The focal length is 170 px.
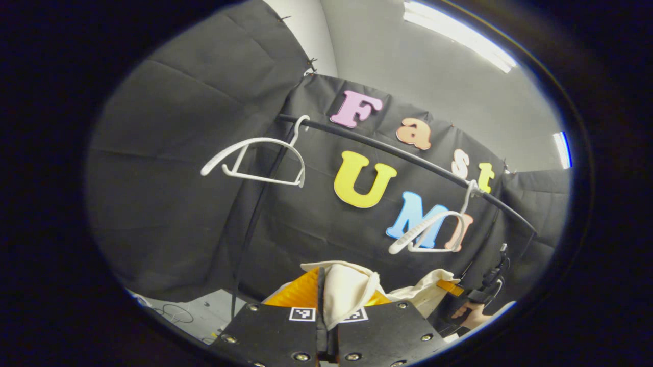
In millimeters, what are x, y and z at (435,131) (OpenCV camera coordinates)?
(791, -448, 919)

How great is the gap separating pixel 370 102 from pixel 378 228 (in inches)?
37.44

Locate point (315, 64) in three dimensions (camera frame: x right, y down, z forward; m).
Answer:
(-0.102, -1.273, 1.101)

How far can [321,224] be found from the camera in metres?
0.90

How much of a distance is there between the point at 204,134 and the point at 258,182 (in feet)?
1.54

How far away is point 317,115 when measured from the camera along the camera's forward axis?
1.02 metres

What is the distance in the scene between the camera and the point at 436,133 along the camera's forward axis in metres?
0.92

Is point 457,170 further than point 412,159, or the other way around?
point 457,170

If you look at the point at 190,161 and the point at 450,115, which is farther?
the point at 450,115

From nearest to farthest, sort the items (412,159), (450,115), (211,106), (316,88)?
(412,159) < (211,106) < (316,88) < (450,115)

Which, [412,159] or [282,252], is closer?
[412,159]

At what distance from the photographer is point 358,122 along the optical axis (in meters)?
0.99

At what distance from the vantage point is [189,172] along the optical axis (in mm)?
571

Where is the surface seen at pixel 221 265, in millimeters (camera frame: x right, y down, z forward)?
(-789, 677, 900)

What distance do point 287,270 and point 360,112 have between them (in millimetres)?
1270

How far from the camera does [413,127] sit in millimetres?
951

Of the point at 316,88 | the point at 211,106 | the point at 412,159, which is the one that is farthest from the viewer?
the point at 316,88

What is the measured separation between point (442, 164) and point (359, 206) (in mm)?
664

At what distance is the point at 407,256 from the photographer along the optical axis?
2.716ft

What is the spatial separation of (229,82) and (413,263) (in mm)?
1575

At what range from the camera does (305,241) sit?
0.89 m

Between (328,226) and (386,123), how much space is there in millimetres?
838

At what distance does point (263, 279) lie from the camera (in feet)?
2.97
